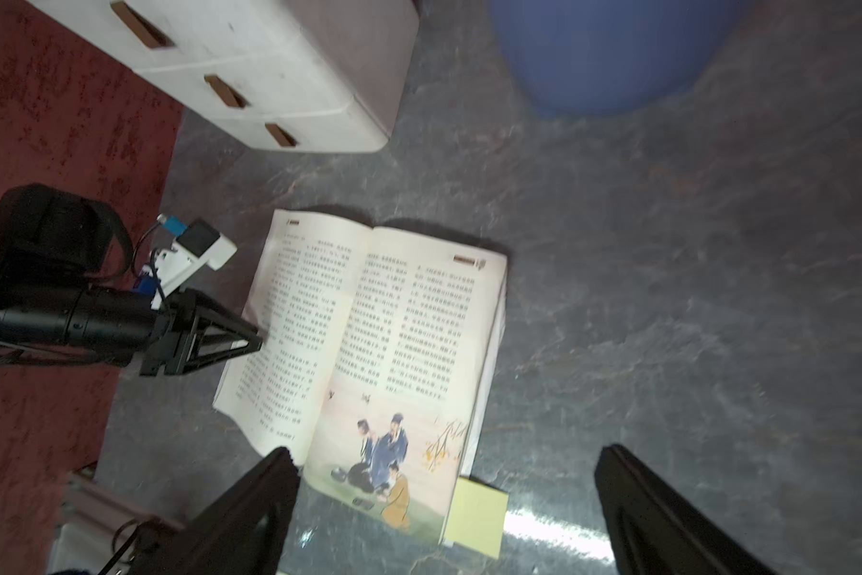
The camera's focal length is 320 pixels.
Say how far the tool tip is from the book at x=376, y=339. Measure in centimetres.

About 25.3 cm straight-line.

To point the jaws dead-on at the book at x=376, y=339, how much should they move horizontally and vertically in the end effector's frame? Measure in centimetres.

The gripper should go 7.2 cm left and 11.2 cm down.

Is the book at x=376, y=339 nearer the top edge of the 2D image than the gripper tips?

Yes.

